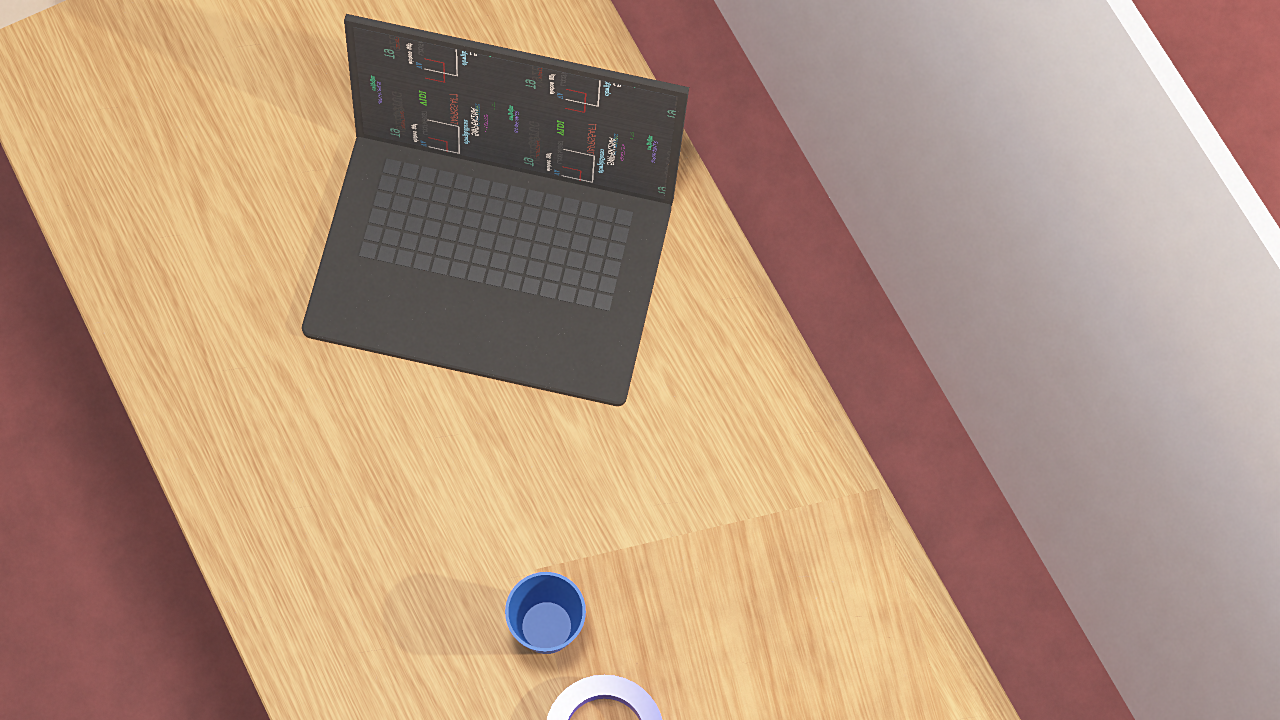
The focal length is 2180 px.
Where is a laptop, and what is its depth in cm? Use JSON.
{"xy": [498, 211], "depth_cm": 224.6}
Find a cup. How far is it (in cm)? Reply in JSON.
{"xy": [545, 612], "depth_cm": 212.7}
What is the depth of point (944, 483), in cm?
291.6
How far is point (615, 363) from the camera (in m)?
2.20
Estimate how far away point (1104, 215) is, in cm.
217.5
